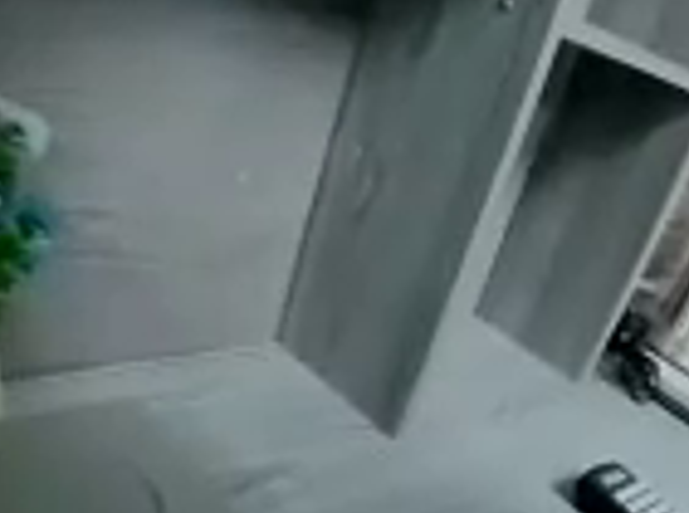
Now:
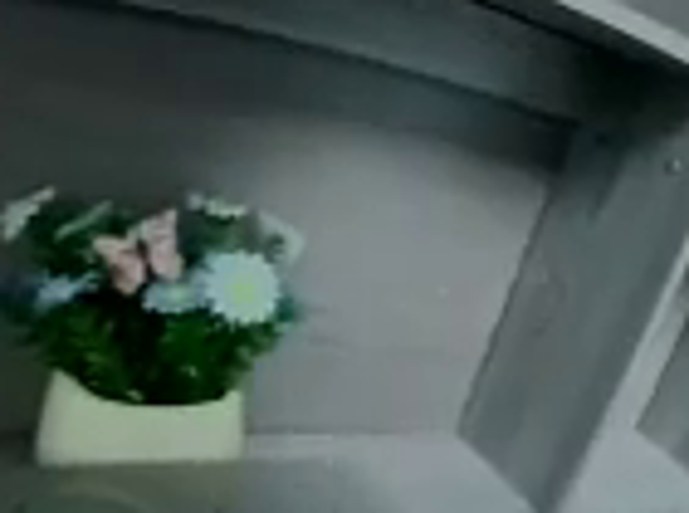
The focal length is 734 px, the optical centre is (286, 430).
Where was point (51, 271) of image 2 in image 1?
out of view
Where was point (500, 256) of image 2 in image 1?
[306, 128]
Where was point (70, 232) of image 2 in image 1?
out of view
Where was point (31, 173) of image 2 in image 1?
out of view
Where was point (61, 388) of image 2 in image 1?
out of view
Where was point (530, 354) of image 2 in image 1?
[352, 242]
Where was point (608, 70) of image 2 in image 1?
out of view
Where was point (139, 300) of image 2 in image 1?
out of view
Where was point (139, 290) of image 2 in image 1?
out of view
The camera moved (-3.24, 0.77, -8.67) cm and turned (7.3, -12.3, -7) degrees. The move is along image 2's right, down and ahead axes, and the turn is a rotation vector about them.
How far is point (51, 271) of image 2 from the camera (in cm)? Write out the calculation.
In image 1: out of view, so can't triangulate
Depth ≈ 38.3 cm
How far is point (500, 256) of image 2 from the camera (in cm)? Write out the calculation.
In image 1: (306, 128)
Lens distortion: too large to triangulate
Depth ≈ 55.8 cm
